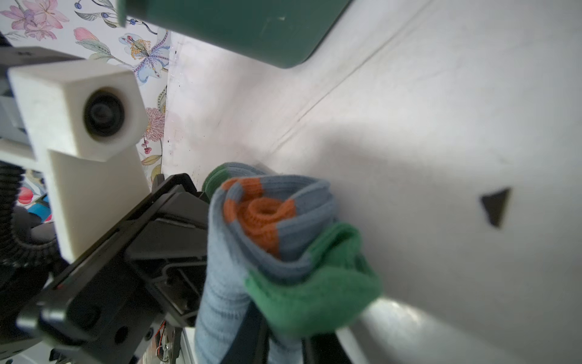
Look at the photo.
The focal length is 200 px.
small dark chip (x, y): [496, 206]
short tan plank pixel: Can't see any short tan plank.
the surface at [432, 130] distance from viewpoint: 64 mm.
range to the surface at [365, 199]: 82 mm.
